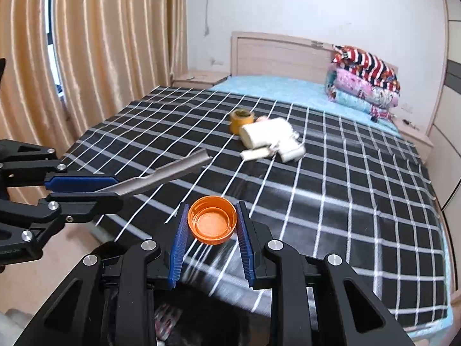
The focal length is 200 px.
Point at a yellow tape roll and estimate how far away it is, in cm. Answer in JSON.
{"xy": [240, 117], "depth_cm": 39.1}
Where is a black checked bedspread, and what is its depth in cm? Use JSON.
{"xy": [358, 197], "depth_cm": 25.0}
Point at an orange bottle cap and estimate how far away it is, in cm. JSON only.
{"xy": [211, 216], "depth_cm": 11.8}
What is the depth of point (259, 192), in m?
0.279
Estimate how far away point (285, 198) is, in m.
0.265
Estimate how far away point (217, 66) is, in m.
2.101
